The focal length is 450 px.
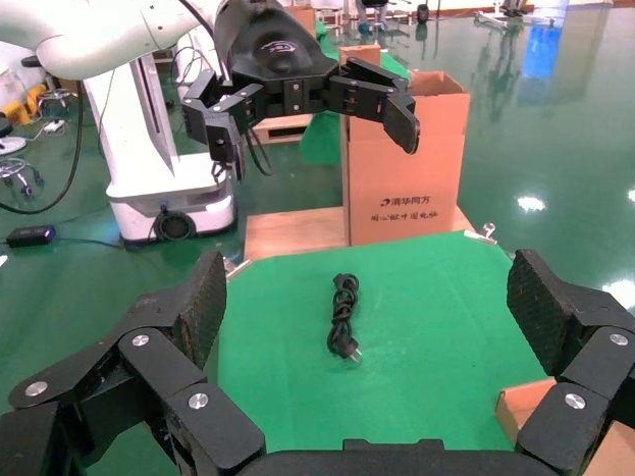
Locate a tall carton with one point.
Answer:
[406,160]

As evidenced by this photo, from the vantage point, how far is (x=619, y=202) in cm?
213.4

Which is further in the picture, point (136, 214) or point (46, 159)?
point (46, 159)

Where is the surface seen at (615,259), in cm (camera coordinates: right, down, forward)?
(125.1, 9.0, 179.1)

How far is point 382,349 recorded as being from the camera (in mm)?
725

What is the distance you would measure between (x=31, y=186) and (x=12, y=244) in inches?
27.15

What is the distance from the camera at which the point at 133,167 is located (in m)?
2.094

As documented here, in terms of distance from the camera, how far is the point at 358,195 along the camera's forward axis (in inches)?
61.25

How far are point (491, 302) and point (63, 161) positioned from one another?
324.9 centimetres

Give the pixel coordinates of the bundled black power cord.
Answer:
[345, 315]

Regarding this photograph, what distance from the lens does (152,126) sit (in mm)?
2027

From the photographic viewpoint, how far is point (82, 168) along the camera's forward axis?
10.041 feet

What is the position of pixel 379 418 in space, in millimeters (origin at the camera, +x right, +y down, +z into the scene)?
(88, 255, 621)

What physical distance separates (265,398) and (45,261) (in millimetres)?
2010

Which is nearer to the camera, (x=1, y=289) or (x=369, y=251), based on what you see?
(x=369, y=251)

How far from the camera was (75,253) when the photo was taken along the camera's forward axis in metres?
2.281

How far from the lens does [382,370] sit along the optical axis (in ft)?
2.267

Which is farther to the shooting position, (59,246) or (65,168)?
(65,168)

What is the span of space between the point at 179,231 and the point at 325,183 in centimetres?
83.8
